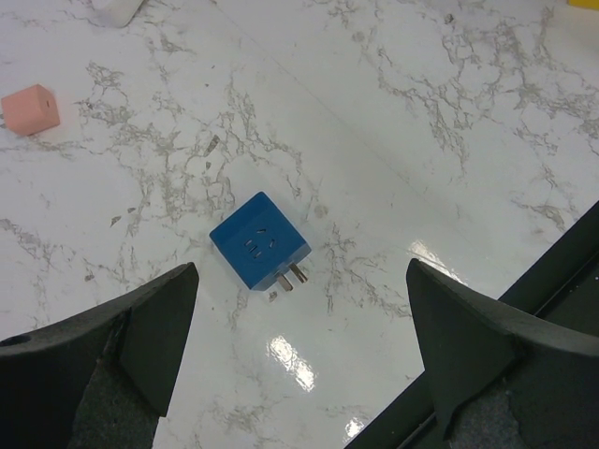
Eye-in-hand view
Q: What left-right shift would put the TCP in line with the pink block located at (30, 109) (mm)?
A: 287mm to the left
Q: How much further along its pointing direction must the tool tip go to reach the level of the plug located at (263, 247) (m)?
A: ~0.093m
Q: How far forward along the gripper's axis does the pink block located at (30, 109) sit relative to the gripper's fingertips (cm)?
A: ~25.8cm
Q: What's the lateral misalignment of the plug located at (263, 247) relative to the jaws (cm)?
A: 3.1cm to the left
